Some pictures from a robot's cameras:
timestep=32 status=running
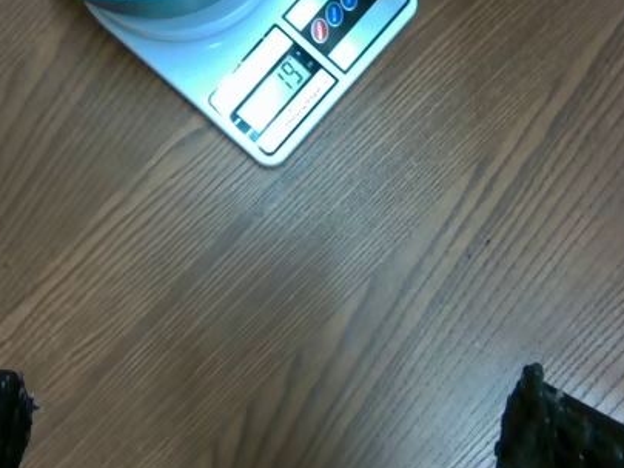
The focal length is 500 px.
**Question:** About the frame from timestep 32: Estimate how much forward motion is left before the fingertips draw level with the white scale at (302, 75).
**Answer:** roughly 10.4 in

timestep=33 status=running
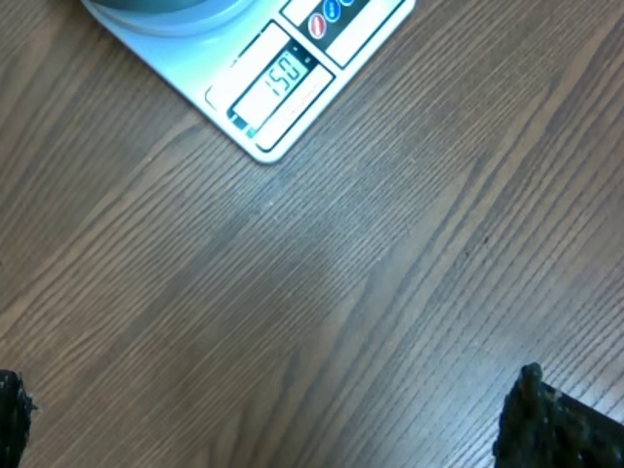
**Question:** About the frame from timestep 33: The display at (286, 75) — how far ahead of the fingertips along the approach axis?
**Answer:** roughly 10.2 in

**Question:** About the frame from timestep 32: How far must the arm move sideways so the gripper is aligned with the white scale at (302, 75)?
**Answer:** right by 0.8 in

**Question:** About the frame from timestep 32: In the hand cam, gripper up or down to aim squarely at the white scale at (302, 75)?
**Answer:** up

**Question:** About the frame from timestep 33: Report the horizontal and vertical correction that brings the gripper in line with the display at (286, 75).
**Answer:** right by 0.4 in / up by 0.6 in

